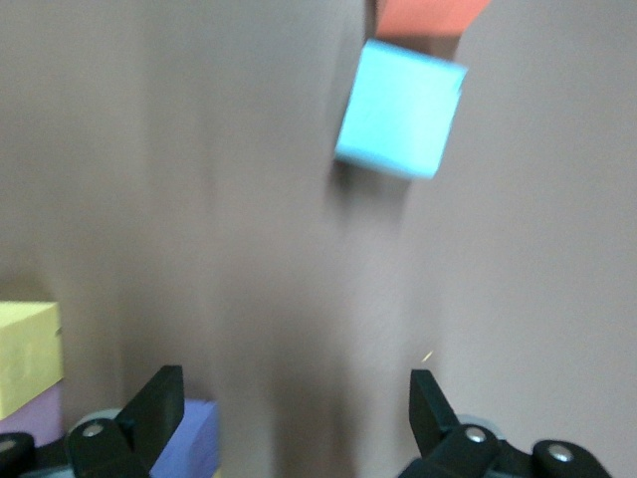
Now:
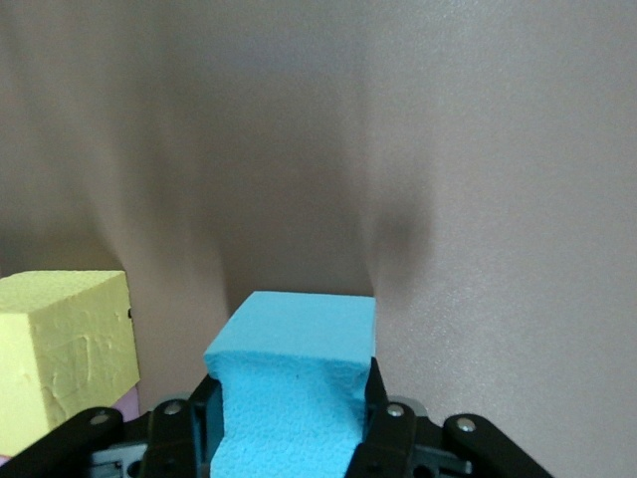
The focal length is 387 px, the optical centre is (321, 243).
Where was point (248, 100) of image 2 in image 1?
[143, 204]
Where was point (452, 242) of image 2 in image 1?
[262, 292]
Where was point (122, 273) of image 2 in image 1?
[56, 304]
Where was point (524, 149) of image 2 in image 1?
[299, 242]
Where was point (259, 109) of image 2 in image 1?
[149, 209]
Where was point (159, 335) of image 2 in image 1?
[78, 347]
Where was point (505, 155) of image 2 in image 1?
[289, 245]
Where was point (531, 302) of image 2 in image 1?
[308, 329]
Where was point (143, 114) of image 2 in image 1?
[77, 206]
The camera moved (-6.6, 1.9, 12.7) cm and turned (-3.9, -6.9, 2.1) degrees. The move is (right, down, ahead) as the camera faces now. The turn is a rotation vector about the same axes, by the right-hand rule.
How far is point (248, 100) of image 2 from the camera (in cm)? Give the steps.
Same point in image 1: (143, 204)
Lens distortion: small
With the camera's turn undone = (143, 204) rotated by (3.9, 6.9, -2.1) degrees = (194, 185)
Disparity in y = 185 - 100 = 85 px
Pixels from centre = 185 - 243 = -58 px
Depth = (focal length · move down - pixels from centre · move ahead) / disparity = (387 · 1.9 - (-58) · 12.7) / 85 = (735.3 - (-736.6)) / 85 = 1471.9 / 85 = 17.3 cm
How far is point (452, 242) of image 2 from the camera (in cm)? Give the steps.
Same point in image 1: (262, 292)
Lens distortion: small
With the camera's turn undone = (262, 292) rotated by (3.9, 6.9, -2.1) degrees = (311, 266)
Disparity in x = 311 - 452 = -141 px
Pixels from centre = 311 - 321 = -10 px
Depth = (focal length · move right - pixels from centre · move ahead) / disparity = (387 · (-6.6) - (-10) · 12.7) / (-141) = (-2554.2 - (-127)) / (-141) = -2427.2 / (-141) = 17.2 cm
